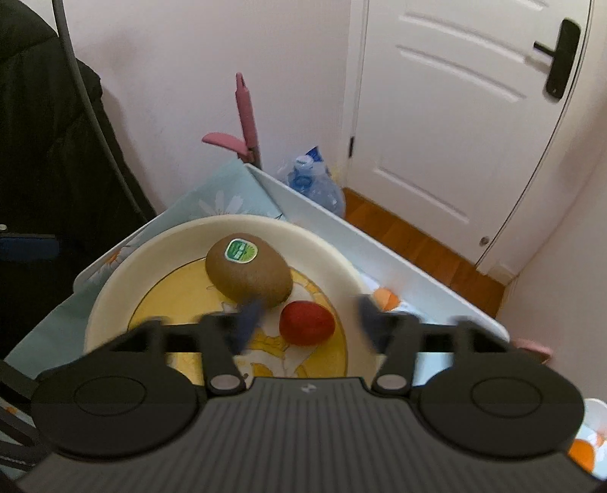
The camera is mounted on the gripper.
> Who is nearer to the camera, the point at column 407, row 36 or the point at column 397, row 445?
the point at column 397, row 445
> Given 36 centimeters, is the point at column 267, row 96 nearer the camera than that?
nope
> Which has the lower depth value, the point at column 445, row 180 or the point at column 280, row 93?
the point at column 280, row 93
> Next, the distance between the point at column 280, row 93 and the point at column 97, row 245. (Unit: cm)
71.0 centimeters
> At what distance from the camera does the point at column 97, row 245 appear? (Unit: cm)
42.0 centimeters
